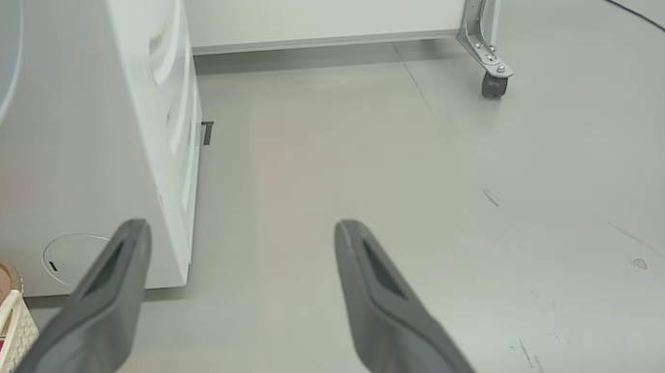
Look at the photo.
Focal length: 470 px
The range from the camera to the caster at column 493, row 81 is 100 centimeters.
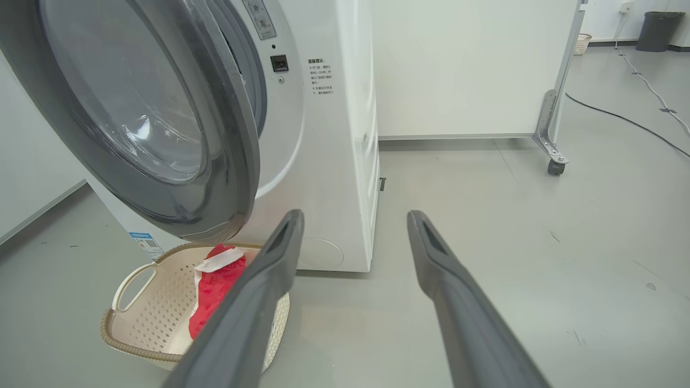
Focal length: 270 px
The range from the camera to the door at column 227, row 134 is 26 centimeters.
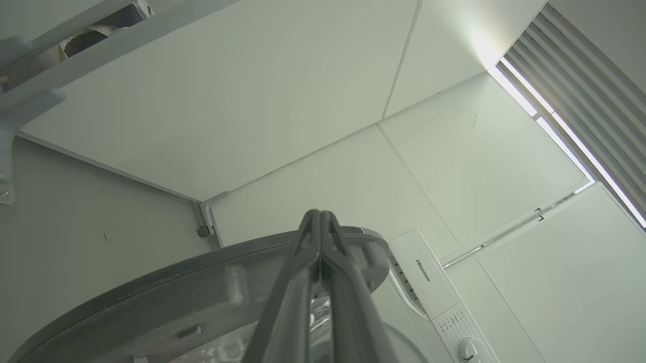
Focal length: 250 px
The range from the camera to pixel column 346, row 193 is 130 centimeters.
